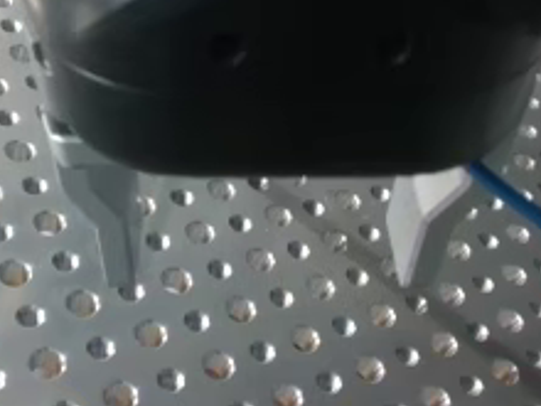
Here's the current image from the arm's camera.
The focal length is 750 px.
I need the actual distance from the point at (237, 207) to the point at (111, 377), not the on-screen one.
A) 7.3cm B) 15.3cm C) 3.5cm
A
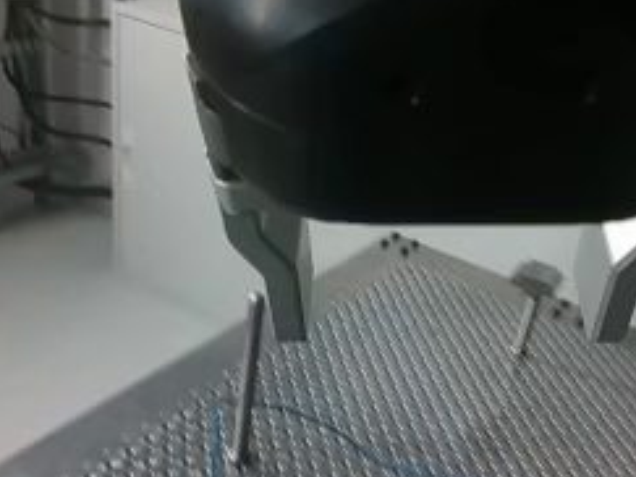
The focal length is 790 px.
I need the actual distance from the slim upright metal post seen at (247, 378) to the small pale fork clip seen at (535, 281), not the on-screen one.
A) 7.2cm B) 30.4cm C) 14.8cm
B
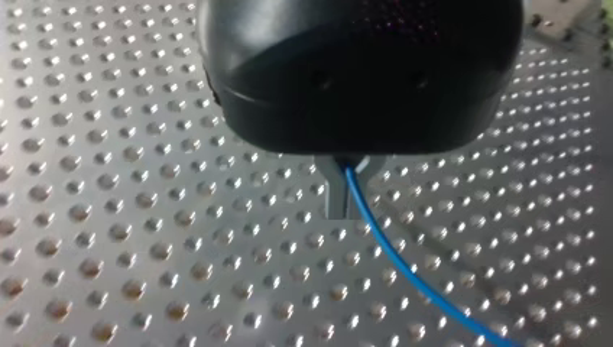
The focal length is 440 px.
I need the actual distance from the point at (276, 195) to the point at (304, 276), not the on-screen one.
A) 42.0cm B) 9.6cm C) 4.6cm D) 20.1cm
C
